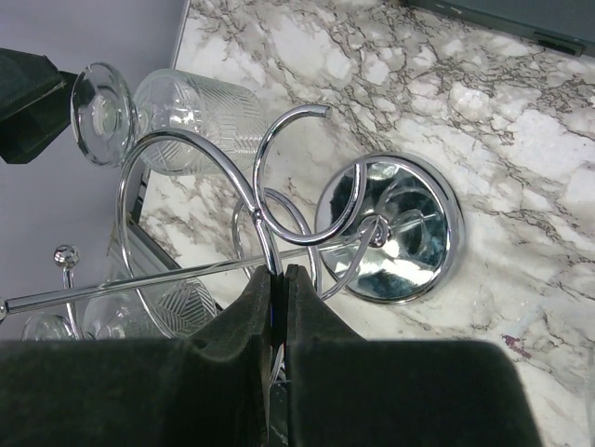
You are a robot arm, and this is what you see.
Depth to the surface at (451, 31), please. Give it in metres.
0.304 meters.
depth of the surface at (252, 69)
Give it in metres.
0.431 meters.
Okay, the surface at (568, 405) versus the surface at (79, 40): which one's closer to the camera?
The surface at (568, 405).
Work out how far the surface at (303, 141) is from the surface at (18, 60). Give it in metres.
0.267 meters.
